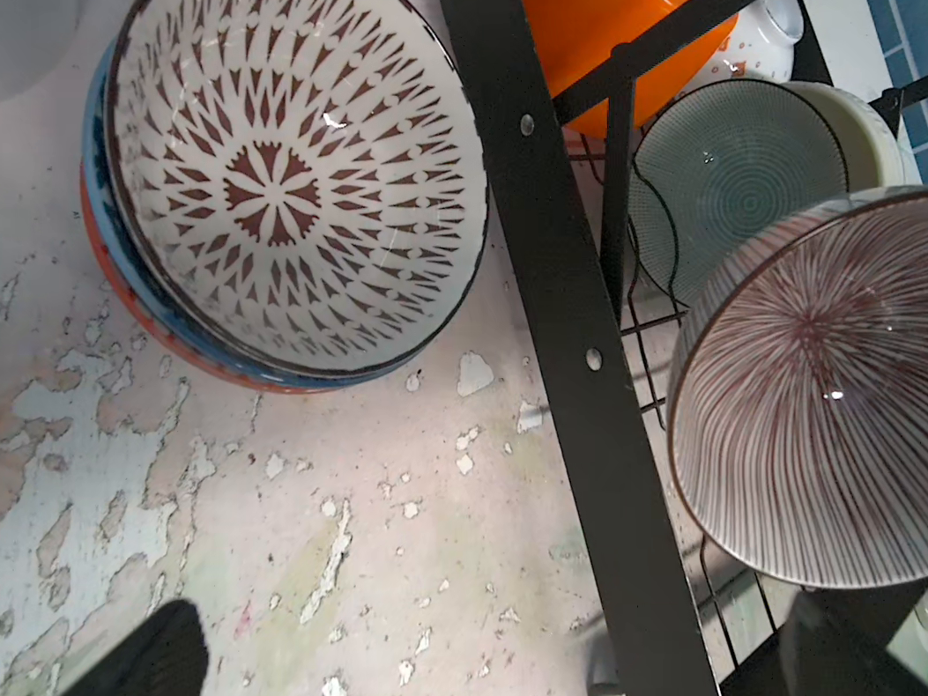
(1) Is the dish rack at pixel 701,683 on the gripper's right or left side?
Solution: right
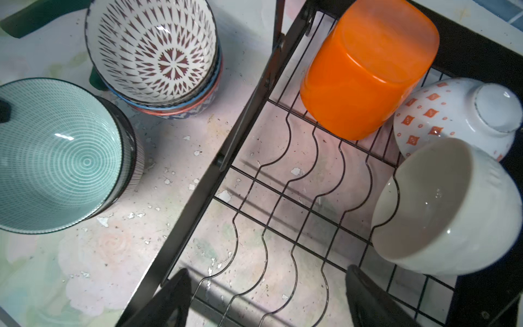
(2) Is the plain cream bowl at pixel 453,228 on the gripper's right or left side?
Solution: right
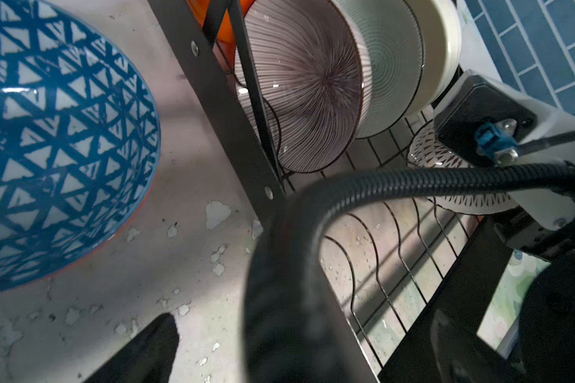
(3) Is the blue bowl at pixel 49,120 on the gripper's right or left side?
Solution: left
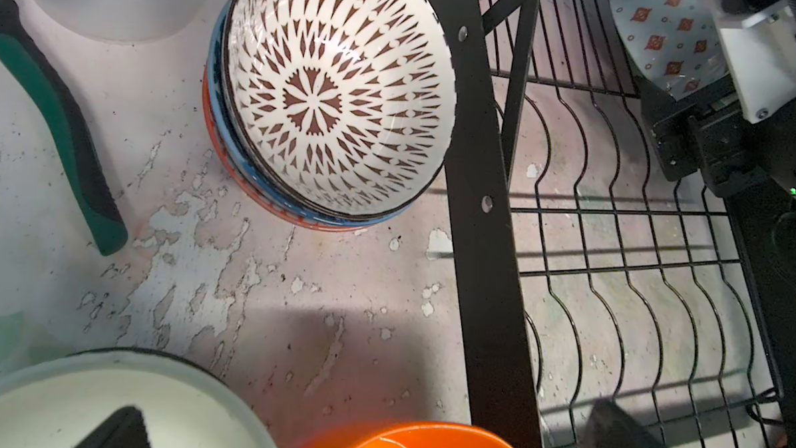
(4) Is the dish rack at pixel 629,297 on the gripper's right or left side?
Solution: right
